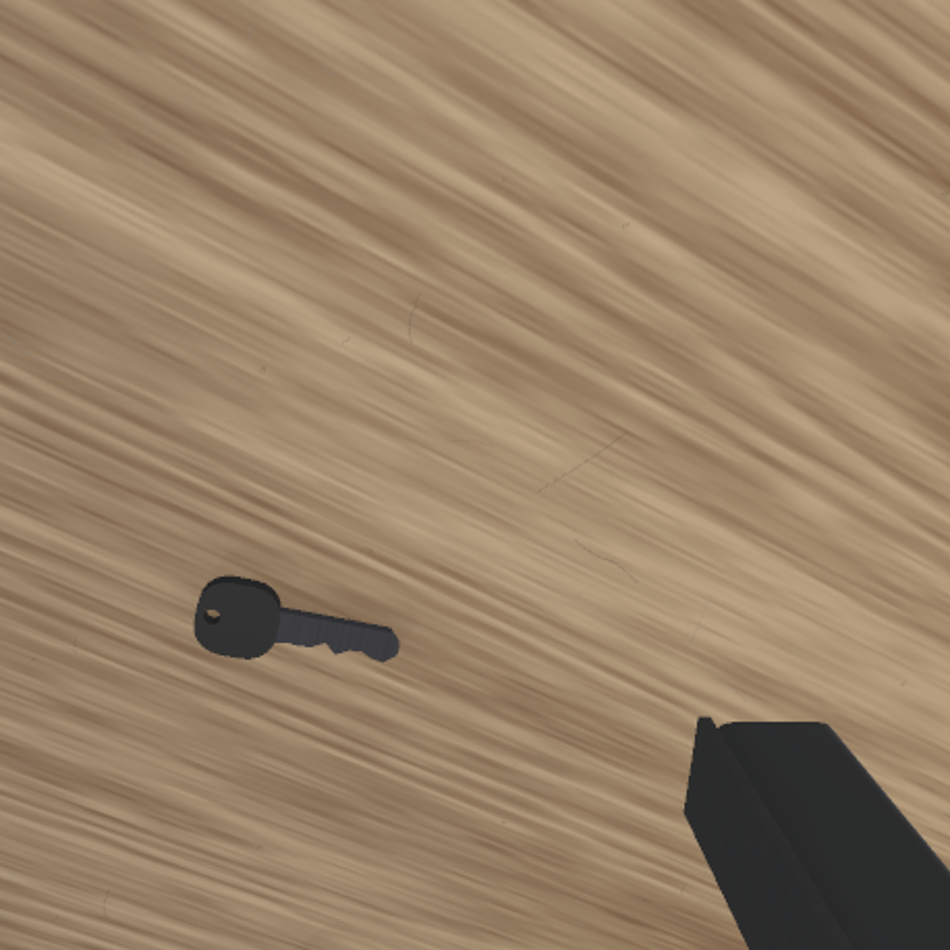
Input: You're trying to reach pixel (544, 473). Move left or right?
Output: right
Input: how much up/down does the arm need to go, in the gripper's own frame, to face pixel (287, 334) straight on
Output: up by 33 mm
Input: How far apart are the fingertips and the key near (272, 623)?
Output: approximately 105 mm
